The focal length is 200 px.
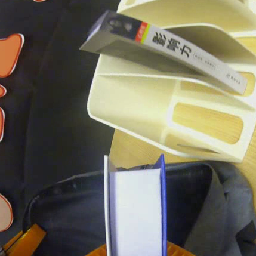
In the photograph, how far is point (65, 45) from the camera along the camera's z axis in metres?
0.548

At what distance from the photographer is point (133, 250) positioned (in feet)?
0.298

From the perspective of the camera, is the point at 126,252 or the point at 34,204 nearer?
the point at 126,252

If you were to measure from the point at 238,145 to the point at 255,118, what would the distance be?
6.1cm

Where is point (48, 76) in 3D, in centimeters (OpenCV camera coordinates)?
(-24.5, -19.4, 54.8)

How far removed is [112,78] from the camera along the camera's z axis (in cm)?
38.4

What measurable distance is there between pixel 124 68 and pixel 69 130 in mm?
346

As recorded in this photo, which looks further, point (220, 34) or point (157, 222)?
point (220, 34)

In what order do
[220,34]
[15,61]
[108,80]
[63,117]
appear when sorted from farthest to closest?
1. [63,117]
2. [15,61]
3. [108,80]
4. [220,34]

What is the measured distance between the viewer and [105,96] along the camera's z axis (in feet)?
1.275

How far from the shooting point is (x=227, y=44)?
9.05 inches

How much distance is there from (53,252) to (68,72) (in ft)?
1.845

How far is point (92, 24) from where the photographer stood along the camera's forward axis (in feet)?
1.869

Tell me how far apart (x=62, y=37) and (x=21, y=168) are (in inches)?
20.08

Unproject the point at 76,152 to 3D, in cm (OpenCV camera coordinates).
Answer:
(-18.8, 9.6, 66.5)

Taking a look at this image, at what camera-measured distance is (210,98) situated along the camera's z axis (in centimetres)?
35.0

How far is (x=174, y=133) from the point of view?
0.397 m
